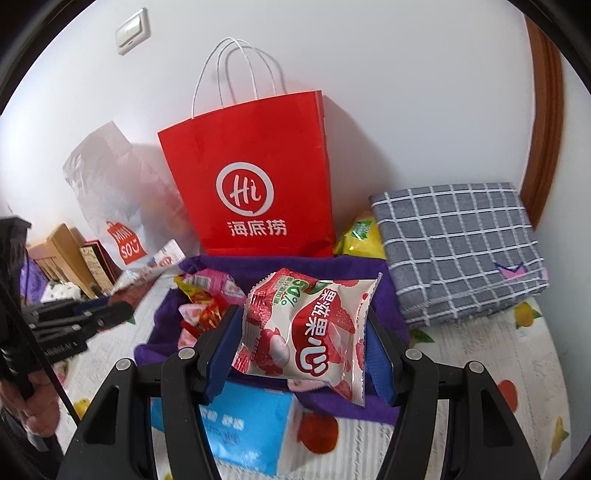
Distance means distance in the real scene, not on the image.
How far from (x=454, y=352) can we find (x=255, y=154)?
14.23 inches

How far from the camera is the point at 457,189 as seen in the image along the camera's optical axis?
0.327 m

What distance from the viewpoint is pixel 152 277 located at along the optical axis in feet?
0.571

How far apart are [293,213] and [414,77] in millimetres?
299

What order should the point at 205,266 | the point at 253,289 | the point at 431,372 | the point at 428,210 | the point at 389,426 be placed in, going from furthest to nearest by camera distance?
1. the point at 205,266
2. the point at 428,210
3. the point at 389,426
4. the point at 253,289
5. the point at 431,372

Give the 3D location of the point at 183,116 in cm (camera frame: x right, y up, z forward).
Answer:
(-21.0, 24.4, 31.8)

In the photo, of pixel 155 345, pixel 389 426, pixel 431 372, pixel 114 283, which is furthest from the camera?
pixel 114 283

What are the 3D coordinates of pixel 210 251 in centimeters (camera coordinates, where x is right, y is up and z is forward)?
(-16.2, 0.0, 38.8)

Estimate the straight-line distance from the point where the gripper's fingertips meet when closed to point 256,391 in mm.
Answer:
119

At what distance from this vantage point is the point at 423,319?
24.6 cm

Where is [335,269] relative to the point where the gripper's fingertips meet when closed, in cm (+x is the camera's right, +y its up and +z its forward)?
(5.2, 0.8, 21.3)

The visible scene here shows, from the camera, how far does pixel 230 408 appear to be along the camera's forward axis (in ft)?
0.552

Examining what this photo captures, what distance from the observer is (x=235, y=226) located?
0.344m

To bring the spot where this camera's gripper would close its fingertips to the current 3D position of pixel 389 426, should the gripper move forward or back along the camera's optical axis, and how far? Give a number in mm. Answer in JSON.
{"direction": "forward", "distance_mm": 48}

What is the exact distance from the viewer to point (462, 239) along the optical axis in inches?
12.07

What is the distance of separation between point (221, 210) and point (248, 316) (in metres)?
0.250

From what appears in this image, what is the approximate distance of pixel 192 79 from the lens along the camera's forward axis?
272 millimetres

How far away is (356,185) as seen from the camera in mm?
389

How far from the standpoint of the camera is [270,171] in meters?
0.275

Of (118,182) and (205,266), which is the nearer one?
(118,182)

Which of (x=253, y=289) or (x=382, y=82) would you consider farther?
(x=382, y=82)

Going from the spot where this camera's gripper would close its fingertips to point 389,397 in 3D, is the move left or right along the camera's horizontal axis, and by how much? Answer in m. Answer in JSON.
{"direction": "right", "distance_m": 0.030}

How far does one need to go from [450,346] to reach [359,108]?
37.2 cm

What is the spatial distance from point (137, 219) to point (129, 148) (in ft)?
0.419

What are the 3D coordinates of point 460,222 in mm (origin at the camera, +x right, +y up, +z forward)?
(273, 48, 317)

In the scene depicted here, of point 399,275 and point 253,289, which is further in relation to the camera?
point 399,275

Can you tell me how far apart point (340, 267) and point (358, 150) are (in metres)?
0.197
